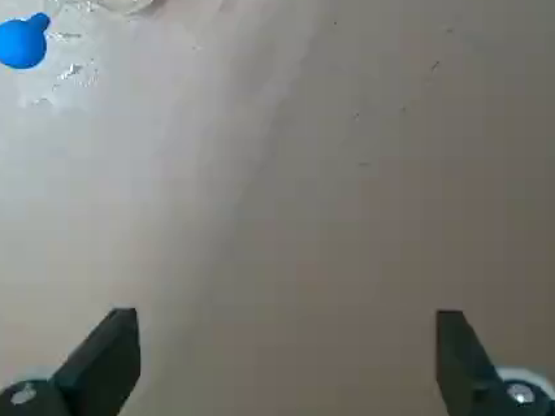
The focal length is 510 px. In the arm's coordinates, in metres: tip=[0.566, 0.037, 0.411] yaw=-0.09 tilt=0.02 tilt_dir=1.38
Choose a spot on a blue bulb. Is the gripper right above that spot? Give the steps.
Blue bulb: pixel (18, 39)
Going straight down, the gripper lands at: (311, 153)
Gap right in the image ≈ -0.197 m
Gap up in the image ≈ 0.107 m
Image right, in the arm's axes = (cos(yaw), sin(yaw)) = (cos(-0.09), sin(-0.09)) = (0.996, -0.090)
Image up, in the arm's axes = (-sin(yaw), cos(yaw)) = (0.090, 0.996)
Move = gap right · image right + gap up · image up = -0.197 · (0.996, -0.090) + 0.107 · (0.090, 0.996) = (-0.187, 0.124) m
New position = tip + move = (0.566, 0.037) + (-0.187, 0.124) = (0.379, 0.161) m
Distance to move = √((-0.187)² + 0.124²) = 0.224 m
Lined up (within 0.02 m)? 0.224 ≥ 0.02, so no
